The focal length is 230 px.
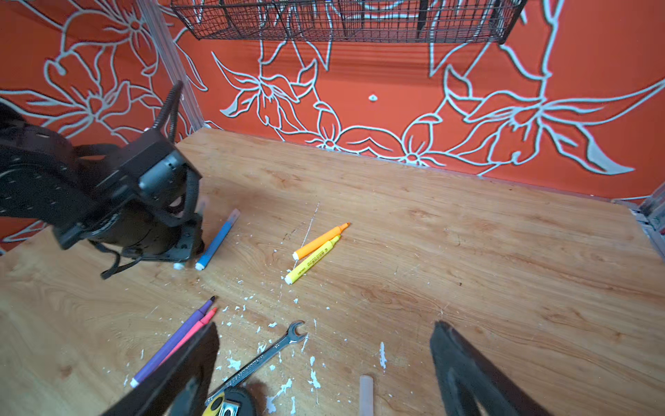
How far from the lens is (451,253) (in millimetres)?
397

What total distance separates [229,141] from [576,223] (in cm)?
84.7

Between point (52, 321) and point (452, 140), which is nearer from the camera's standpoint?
point (52, 321)

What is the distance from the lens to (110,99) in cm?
60.8

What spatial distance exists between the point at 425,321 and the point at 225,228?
1.242ft

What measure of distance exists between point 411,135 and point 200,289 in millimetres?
543

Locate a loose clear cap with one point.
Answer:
(366,393)

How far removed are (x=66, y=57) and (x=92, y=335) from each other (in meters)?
0.57

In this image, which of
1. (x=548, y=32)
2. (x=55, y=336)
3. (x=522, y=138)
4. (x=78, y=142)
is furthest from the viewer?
(x=78, y=142)

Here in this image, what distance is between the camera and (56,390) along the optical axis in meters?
0.29

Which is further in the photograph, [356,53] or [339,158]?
[339,158]

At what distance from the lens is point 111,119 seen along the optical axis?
0.62 meters

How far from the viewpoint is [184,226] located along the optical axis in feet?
1.14

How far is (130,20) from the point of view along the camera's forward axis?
61.1 centimetres

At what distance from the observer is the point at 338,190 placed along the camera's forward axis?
0.53 meters

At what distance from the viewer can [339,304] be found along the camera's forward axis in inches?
13.75

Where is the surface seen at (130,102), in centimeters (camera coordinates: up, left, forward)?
(25.8, 54.2, 65.0)

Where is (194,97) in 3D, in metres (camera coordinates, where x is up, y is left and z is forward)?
(0.330, 0.443, 0.789)
